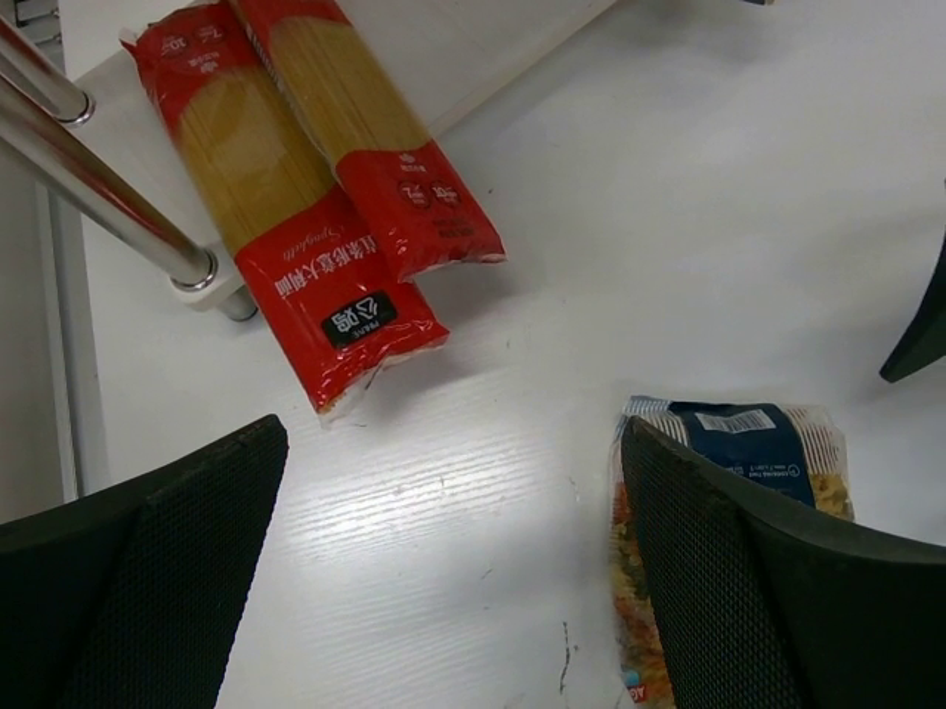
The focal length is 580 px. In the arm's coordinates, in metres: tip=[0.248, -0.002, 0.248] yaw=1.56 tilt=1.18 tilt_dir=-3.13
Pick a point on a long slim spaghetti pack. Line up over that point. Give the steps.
Long slim spaghetti pack: at (429, 222)
Spot straight below the gripper: (484, 493)
Gap right in the image: about -0.025 m
Gap up in the image: about 0.134 m
Image right, in the arm's axes = (cos(yaw), sin(yaw)) = (cos(1.56), sin(1.56)) = (0.011, 1.000)
Image up, in the arm's axes = (-sin(yaw), cos(yaw)) = (-1.000, 0.011)
Move = gap right * image right + gap up * image up = -0.025 * (0.011, 1.000) + 0.134 * (-1.000, 0.011) = (-0.134, -0.024) m
Goal = tip + move = (0.248, -0.002) + (-0.134, -0.024) = (0.114, -0.026) m
Length of the move = sqrt((-0.134)^2 + (-0.024)^2) = 0.136 m
Lined up already (within 0.02 m)? 0.136 >= 0.02, so no
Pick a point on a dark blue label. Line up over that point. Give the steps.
Dark blue label: at (754, 439)
Spot straight below the gripper: (484, 493)
Gap right in the image: about 0.154 m
Gap up in the image: about 0.027 m
Image right, in the arm's axes = (cos(yaw), sin(yaw)) = (cos(1.56), sin(1.56)) = (0.011, 1.000)
Image up, in the arm's axes = (-sin(yaw), cos(yaw)) = (-1.000, 0.011)
Move = gap right * image right + gap up * image up = 0.154 * (0.011, 1.000) + 0.027 * (-1.000, 0.011) = (-0.025, 0.154) m
Goal = tip + move = (0.248, -0.002) + (-0.025, 0.154) = (0.223, 0.152) m
Length of the move = sqrt((-0.025)^2 + 0.154^2) = 0.156 m
Lined up already (within 0.02 m)? 0.156 >= 0.02, so no
